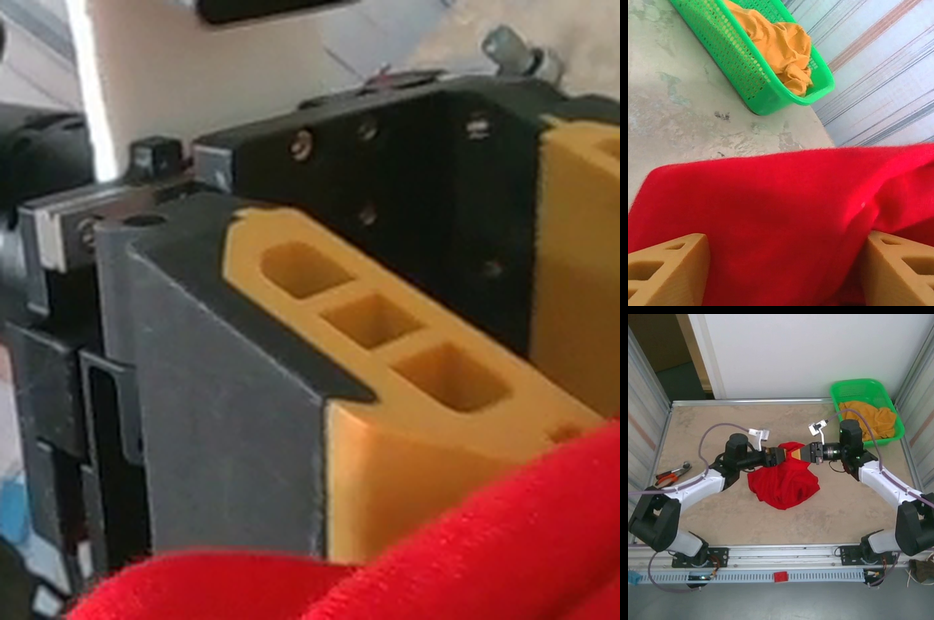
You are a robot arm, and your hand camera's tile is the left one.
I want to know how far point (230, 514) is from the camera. 124 millimeters
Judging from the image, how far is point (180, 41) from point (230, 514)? 85 millimeters
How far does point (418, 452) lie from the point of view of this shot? 105 millimeters
